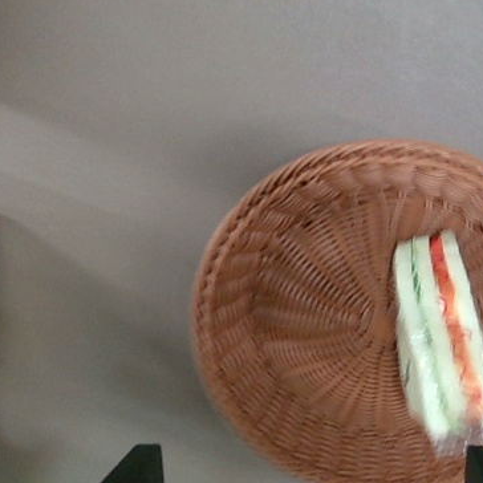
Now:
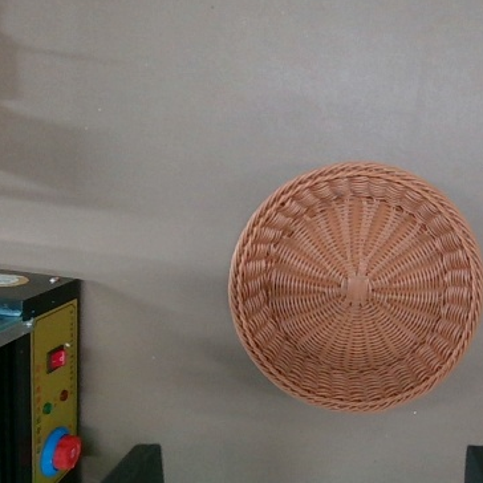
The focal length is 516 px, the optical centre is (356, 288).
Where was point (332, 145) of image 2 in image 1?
[402, 103]
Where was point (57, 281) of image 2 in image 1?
out of view
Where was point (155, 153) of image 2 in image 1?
[128, 48]
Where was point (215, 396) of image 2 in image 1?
[157, 408]
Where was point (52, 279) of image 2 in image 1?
out of view
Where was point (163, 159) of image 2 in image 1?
[138, 62]
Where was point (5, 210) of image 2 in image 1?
out of view
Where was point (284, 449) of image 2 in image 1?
out of view
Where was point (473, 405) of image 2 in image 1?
out of view
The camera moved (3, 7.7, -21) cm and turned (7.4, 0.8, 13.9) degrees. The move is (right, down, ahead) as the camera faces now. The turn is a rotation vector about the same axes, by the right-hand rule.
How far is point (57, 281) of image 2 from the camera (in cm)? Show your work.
Same point in image 1: out of view, so can't triangulate
Depth ≈ 60.7 cm
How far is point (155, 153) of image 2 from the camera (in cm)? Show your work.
Same point in image 1: (128, 48)
Lens distortion: small
With the camera's turn undone = (128, 48) rotated by (-7.4, -0.8, -13.9) degrees = (88, 182)
Parallax in x = 88 - 155 = -67 px
Pixels from centre = 88 - 356 = -268 px
Depth = (focal length · move right - pixels from centre · move ahead) / parallax = (516 · 3 - (-268) · (-21)) / (-67) = (1548 - 5628) / (-67) = -4080 / (-67) = 60.9 cm
